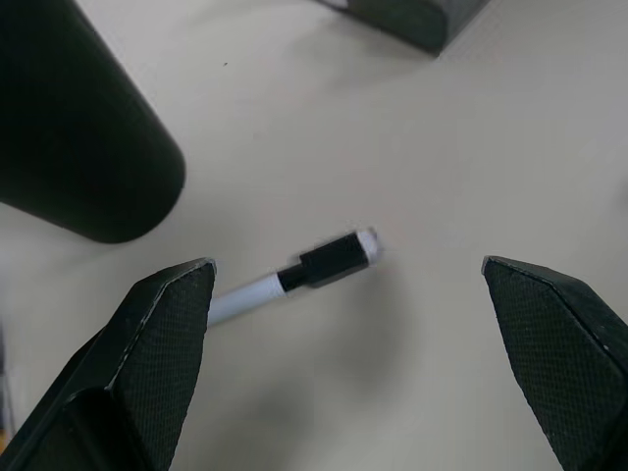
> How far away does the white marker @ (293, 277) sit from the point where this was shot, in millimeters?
Around 143 mm.
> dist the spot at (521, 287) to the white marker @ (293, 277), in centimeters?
Around 7.9 cm.
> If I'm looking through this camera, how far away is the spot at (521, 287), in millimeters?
Around 84 mm.
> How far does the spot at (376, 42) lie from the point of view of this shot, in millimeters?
Around 184 mm.
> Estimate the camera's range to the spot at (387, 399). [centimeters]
Around 12.2 cm.
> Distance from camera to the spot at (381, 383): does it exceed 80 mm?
Yes.
